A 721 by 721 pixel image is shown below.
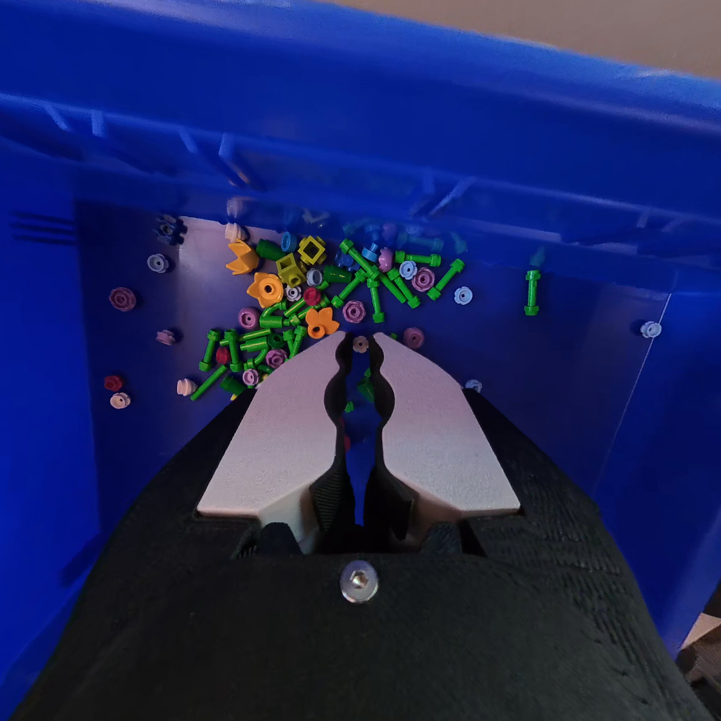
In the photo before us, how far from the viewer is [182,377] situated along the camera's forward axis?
151 mm

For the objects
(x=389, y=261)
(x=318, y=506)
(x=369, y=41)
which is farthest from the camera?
(x=389, y=261)

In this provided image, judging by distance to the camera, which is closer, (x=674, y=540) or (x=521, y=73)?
(x=521, y=73)

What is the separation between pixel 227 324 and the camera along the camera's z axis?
14.5 cm

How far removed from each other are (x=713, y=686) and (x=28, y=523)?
2.38 metres

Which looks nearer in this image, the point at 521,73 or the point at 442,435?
the point at 521,73

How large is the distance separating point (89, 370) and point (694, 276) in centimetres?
24.5

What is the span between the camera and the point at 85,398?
148 millimetres

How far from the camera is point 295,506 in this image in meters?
0.07

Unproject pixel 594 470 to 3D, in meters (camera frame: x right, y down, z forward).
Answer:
(0.123, 0.058, 0.168)

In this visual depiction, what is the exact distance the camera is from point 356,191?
79mm

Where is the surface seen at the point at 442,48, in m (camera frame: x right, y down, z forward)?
(0.010, -0.037, 0.038)

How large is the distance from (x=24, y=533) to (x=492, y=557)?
0.17 metres

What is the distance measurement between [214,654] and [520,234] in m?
0.11

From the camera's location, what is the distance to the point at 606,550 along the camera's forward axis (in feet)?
0.18

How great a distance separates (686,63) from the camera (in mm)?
126

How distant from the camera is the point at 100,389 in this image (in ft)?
0.49

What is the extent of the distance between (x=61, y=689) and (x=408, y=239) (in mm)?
127

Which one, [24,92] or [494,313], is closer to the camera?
[24,92]

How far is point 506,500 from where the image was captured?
6.5cm

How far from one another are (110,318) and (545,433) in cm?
21.3

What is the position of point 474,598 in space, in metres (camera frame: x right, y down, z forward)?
(0.017, 0.035, 0.047)

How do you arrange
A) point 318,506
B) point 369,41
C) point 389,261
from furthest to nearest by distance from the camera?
point 389,261
point 318,506
point 369,41
